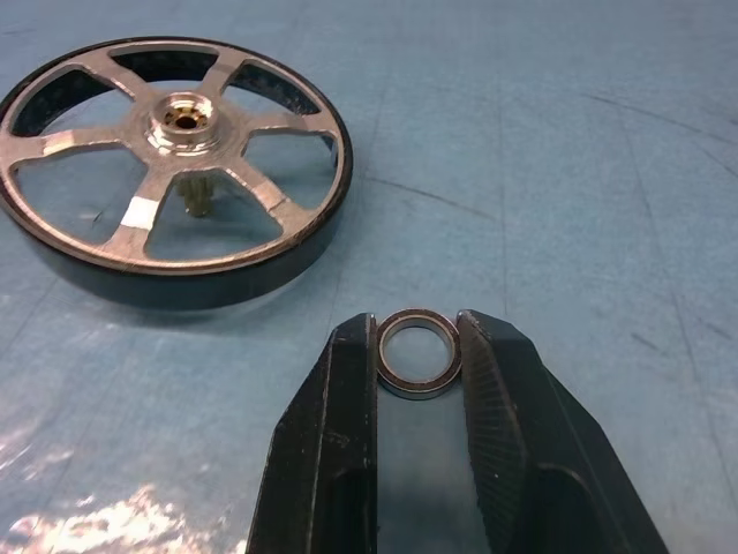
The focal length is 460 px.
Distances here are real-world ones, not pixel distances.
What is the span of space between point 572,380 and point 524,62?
13.7 centimetres

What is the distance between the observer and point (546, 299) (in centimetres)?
11.9

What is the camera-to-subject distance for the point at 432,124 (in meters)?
0.153

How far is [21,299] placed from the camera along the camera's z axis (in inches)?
4.34

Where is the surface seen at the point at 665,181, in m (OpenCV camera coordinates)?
(0.102, -0.032, 0.148)

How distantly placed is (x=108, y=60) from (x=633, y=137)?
168mm

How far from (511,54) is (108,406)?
7.45 inches

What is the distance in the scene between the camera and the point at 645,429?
0.101 m

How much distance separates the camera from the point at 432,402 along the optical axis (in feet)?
0.320

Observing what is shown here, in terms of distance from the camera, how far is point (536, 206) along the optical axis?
0.137 metres

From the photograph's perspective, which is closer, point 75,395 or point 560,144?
point 75,395

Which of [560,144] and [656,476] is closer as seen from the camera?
[656,476]

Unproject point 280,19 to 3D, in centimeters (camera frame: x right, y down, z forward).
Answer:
(-3.3, -10.6, 18.4)

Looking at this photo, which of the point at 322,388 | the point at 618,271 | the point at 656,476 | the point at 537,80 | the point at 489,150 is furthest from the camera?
the point at 537,80

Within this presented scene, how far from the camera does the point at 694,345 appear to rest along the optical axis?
11.3cm

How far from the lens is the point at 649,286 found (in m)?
0.123

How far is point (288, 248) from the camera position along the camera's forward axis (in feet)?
0.315

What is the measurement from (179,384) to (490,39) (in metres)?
0.181

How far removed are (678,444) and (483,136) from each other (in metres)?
0.105

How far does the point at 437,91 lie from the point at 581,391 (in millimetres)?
114

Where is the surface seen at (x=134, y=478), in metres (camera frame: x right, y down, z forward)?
(-0.045, 0.039, 0.088)

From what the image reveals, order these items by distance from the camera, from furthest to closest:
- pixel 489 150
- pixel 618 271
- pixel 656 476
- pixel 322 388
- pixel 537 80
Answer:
1. pixel 537 80
2. pixel 489 150
3. pixel 618 271
4. pixel 656 476
5. pixel 322 388

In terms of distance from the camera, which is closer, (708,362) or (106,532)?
(106,532)
